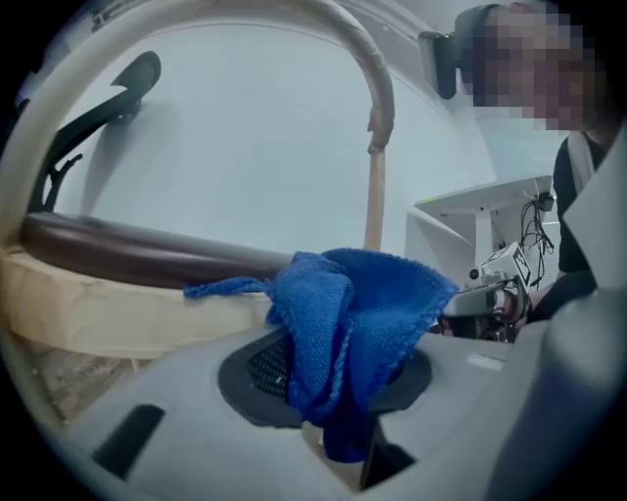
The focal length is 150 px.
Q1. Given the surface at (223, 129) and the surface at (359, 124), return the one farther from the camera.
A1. The farther one is the surface at (359, 124).

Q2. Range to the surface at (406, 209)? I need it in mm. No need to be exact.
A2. I'd estimate 682 mm.

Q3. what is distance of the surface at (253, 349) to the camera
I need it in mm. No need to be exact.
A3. 66 mm.

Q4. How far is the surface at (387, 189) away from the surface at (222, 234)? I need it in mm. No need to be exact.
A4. approx 716 mm

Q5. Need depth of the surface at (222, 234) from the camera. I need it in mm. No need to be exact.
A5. Around 419 mm.

